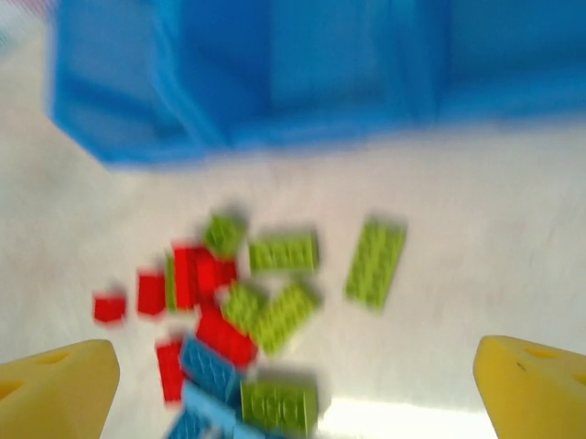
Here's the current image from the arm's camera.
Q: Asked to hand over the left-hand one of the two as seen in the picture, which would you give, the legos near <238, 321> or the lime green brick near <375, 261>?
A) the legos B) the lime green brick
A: A) the legos
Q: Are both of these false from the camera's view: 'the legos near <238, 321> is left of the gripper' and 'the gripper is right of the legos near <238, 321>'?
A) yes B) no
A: B) no
